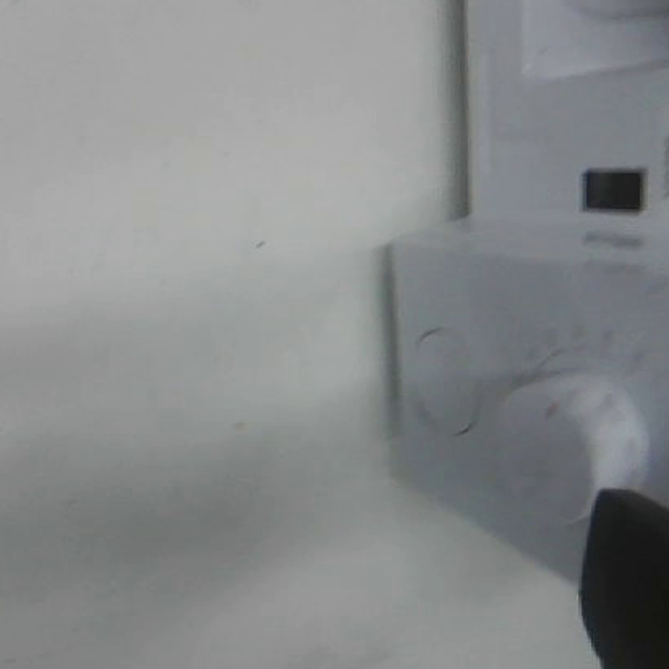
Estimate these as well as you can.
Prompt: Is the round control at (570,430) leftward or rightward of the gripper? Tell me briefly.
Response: Confirmed: right.

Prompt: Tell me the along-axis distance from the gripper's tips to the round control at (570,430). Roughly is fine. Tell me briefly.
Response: About 8 centimeters along the axis.

